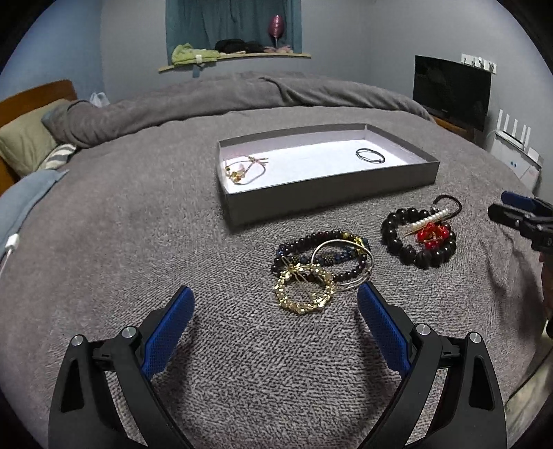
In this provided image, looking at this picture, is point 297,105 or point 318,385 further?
point 297,105

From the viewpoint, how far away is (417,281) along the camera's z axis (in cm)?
13.0

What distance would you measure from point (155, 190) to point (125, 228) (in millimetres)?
84

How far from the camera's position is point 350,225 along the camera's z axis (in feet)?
0.631

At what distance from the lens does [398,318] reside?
0.074 m

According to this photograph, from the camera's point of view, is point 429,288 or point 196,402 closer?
point 196,402

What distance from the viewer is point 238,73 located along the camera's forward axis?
1.026 m

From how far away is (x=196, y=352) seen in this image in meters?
0.104

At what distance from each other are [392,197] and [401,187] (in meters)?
0.026

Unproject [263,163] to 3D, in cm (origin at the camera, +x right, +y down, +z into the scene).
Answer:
(-1.9, -9.6, 30.7)

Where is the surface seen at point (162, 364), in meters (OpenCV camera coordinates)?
(-0.045, 0.054, 0.063)

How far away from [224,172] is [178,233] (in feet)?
0.386

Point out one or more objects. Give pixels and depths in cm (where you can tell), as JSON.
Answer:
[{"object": "grey tray", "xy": [311, 197], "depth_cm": 19.9}, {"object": "thin dark ring bracelet", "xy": [371, 155]}, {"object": "silver bangle", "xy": [328, 257]}, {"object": "black bead bracelet", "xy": [415, 238]}, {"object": "pink-and-gold bracelet", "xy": [244, 169]}]

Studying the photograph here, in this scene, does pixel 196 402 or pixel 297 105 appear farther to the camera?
pixel 297 105

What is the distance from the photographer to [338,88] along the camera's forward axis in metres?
0.692

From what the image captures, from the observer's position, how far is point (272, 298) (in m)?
0.135

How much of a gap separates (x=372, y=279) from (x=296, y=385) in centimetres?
9.2

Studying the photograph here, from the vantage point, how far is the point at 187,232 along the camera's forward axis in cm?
19.9
